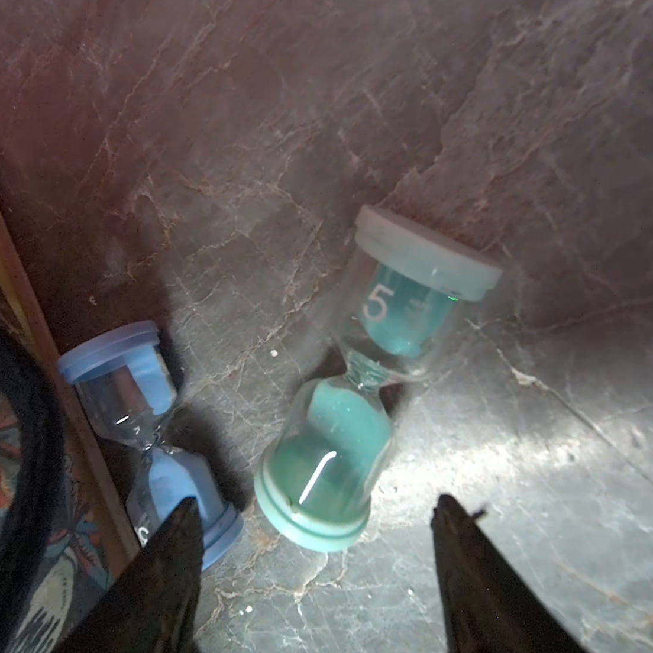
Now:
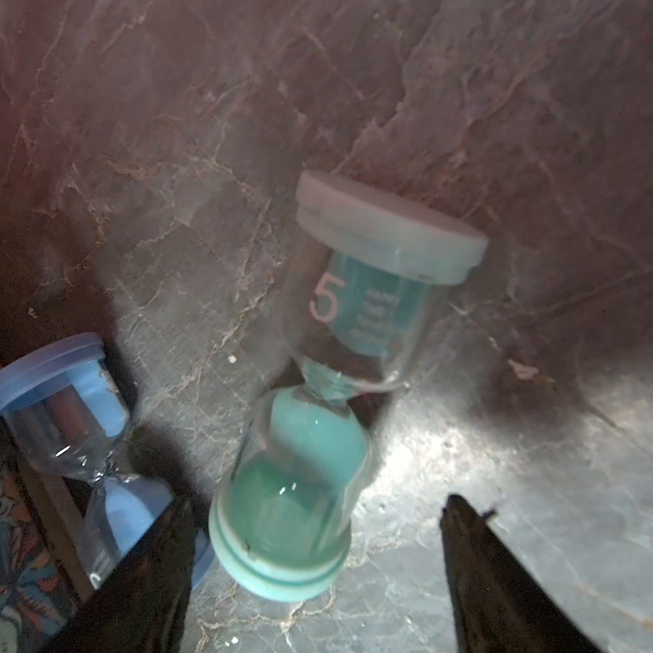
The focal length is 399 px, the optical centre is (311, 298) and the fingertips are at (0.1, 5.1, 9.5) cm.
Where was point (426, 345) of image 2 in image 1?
[445, 352]
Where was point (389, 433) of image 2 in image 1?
[406, 425]
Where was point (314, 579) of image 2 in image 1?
[343, 534]
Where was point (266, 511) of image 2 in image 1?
[306, 476]
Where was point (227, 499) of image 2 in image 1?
[272, 465]
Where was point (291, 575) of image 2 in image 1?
[325, 528]
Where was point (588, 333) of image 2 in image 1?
[577, 351]
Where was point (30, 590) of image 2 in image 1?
[83, 538]
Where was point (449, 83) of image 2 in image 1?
[478, 145]
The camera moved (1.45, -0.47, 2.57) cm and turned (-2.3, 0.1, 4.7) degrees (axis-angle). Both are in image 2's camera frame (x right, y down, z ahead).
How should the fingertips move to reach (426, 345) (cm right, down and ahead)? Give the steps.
In image 1: (445, 352)
Lens distortion: small
Without the rotation = (445, 352) rotated by (2.3, -0.1, -4.7) degrees = (447, 325)
Parallax in x = 447 - 426 = 21 px
Pixels from centre = 447 - 311 = 136 px
Depth = (focal length · move right - pixels from centre · move ahead) / parallax = (399 · 1.45 - 136 · 2.57) / 21 = (578.55 - 349.52) / 21 = 229.03 / 21 = 10.9 cm
Right of the camera = (x - centre x) · depth / focal length = (426 - 311) · 10.9 / 399 = 3.1 cm
Down from the camera = (y - centre y) · depth / focal length = (345 - 298) · 10.9 / 399 = 1.3 cm
Offset = (right, down, depth) - fingertips = (3.1, 1.3, 10.9) - (0.1, 5.1, 9.5) = (3.0, -3.8, 1.4) cm
Would the fingertips close on that exact spot? no
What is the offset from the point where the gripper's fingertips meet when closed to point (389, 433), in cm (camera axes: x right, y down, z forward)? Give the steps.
In image 1: (406, 425)
Lens distortion: small
Without the rotation = (406, 425) rotated by (2.3, -0.1, -4.7) degrees = (413, 400)
Parallax in y = 400 - 433 = -33 px
Pixels from centre = 400 - 298 = 102 px
Depth = (focal length · move down - pixels from centre · move ahead) / parallax = (399 · (-0.47) - 102 · 2.57) / (-33) = (-187.53 - 262.14) / (-33) = -449.67 / (-33) = 13.6 cm
Right of the camera ≈ 2.6 cm
Down from the camera ≈ 4.3 cm
Offset = (right, down, depth) - fingertips = (2.6, 4.3, 13.6) - (0.1, 5.1, 9.5) = (2.5, -0.8, 4.1) cm
Would the fingertips close on that exact spot? no
